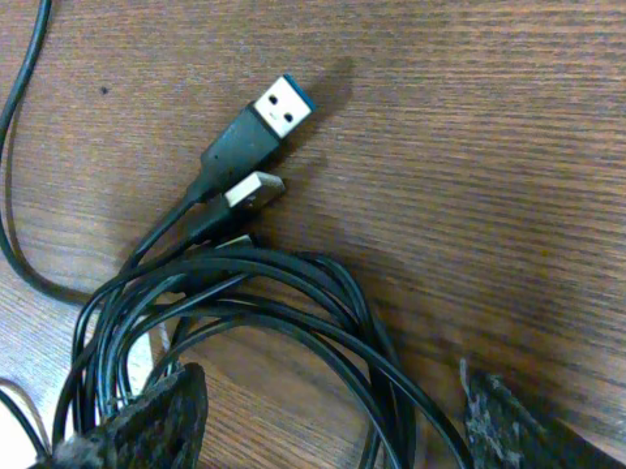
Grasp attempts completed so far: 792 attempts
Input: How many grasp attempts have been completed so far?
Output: 792 grasp attempts have been completed so far.
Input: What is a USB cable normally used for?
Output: It is used to connect devices so they can transfer data or receive power.
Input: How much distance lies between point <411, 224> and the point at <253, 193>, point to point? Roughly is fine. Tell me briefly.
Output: ~0.05 metres
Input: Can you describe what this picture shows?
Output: A bundle of black cables with metal-tipped plugs lies on a brown wood-grain surface, with dark gripper fingers at the bottom edge.
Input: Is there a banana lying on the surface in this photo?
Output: No, there is no banana in the photo.
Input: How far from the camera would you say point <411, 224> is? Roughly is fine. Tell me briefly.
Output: Estimated at 0.11 metres.
